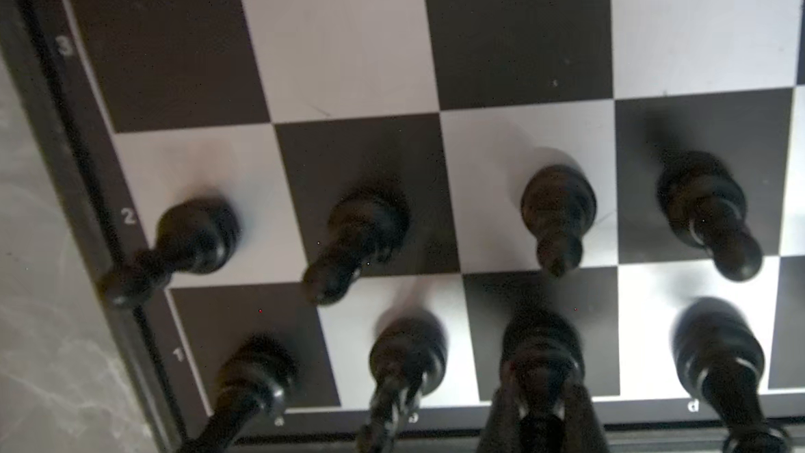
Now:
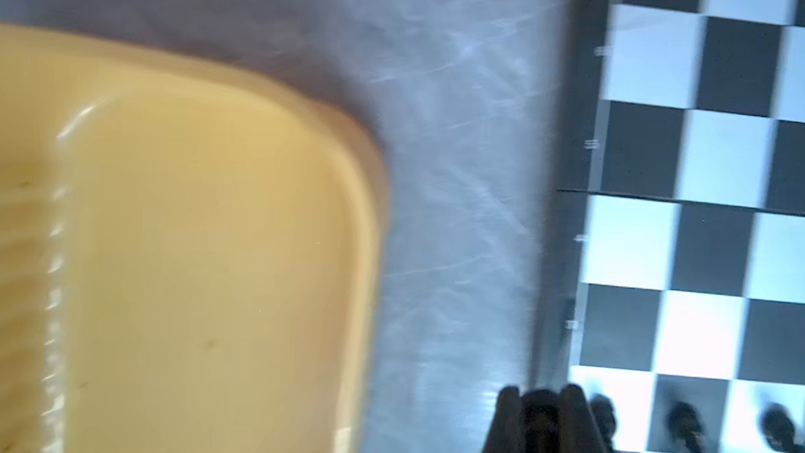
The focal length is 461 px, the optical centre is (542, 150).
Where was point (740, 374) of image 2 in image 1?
[447, 96]
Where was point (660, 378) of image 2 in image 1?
[287, 133]
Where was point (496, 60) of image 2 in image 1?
out of view
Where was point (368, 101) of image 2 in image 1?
out of view
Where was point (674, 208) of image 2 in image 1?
out of view
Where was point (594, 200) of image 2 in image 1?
out of view
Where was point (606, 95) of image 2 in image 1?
out of view
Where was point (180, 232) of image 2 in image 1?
out of view
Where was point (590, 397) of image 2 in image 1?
[170, 191]
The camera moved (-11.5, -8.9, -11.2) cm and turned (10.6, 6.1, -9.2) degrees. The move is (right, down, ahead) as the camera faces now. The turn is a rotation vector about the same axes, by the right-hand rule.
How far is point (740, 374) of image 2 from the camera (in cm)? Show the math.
In image 1: (447, 96)
Lens distortion: small, but non-square pixels can throw off triangulation
Depth by eye ~ 20.4 cm
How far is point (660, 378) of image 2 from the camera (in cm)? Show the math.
In image 1: (287, 133)
Lens distortion: small, but non-square pixels can throw off triangulation
Depth by eye ~ 20.3 cm
